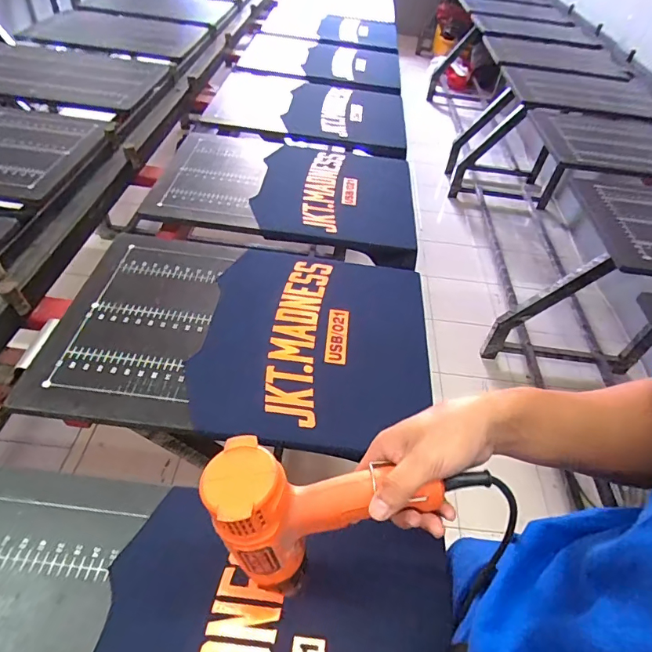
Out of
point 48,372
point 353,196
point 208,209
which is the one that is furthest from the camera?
point 353,196

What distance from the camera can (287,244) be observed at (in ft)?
3.064

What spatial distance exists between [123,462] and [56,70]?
129.2cm

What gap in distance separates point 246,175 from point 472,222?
1.942 meters

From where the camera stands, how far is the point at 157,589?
18.61 inches

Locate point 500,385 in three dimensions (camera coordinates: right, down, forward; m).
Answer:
(0.760, 0.261, 1.920)

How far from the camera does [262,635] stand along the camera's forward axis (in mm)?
455

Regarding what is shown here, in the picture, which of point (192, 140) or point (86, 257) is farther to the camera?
point (86, 257)

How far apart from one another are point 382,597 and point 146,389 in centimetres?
41.6

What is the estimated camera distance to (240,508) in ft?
1.019

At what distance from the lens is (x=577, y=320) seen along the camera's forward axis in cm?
205.2

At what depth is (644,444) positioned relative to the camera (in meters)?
0.373

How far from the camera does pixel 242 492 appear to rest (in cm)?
31.9

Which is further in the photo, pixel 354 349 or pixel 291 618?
pixel 354 349

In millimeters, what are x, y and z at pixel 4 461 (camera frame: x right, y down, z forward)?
(-1040, 440, 1424)

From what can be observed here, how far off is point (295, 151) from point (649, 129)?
1353 mm

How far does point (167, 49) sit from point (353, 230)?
1.874 metres

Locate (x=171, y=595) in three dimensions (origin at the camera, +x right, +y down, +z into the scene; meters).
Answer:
(-0.165, 0.287, 0.469)

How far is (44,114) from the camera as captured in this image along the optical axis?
1.208 m

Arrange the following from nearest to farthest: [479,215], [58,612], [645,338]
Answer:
[58,612] → [645,338] → [479,215]

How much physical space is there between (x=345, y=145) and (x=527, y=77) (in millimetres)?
1202

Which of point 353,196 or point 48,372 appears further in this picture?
point 353,196

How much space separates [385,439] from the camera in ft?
1.180
